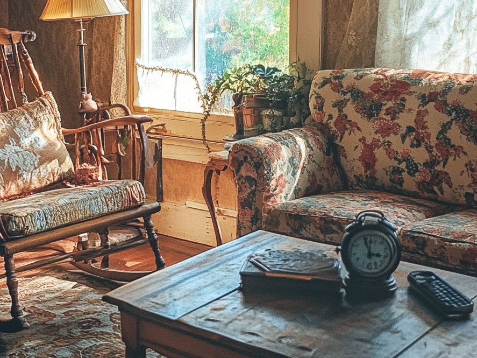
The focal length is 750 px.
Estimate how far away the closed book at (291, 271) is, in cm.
197.5
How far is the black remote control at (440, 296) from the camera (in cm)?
185.5
